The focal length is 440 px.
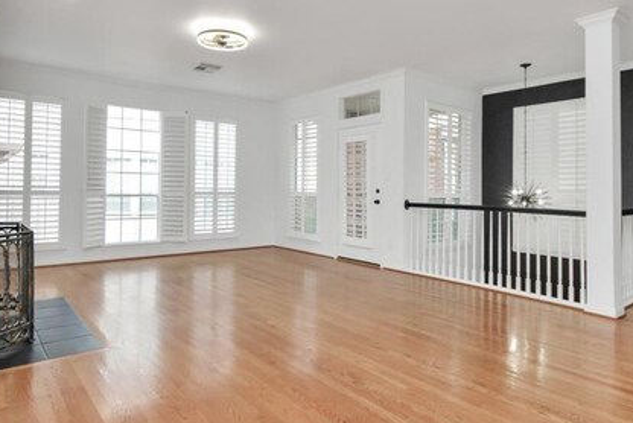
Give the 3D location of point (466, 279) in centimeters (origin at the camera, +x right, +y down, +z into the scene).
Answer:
(170, 75, 513)

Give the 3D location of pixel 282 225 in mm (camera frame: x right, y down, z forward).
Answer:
(-622, 234, 7836)

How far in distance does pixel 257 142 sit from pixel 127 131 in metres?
2.24

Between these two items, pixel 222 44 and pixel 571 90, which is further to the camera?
pixel 571 90

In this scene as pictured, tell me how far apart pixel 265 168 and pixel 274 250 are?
1.49 metres

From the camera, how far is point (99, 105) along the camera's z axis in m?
6.02

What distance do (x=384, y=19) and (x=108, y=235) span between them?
478 cm

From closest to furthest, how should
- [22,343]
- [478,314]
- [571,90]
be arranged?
[22,343] → [478,314] → [571,90]

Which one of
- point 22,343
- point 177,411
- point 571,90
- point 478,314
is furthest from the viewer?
point 571,90

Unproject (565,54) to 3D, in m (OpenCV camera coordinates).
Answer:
(2.85, -1.82, 4.99)

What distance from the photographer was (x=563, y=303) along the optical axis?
4248 mm

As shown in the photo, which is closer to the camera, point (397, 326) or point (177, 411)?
point (177, 411)

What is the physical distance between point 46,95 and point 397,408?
5738 millimetres

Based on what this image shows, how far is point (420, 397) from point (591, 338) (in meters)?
1.78

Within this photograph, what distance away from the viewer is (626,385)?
262 cm

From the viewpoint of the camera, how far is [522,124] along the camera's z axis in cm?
640

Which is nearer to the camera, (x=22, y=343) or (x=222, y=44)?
(x=22, y=343)

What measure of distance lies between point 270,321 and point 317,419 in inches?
59.7

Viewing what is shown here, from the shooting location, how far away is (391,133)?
5859 mm

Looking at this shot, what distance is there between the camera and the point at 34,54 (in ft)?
16.4

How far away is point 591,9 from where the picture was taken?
12.2ft

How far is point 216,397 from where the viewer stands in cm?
236

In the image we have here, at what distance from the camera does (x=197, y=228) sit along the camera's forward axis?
7047mm
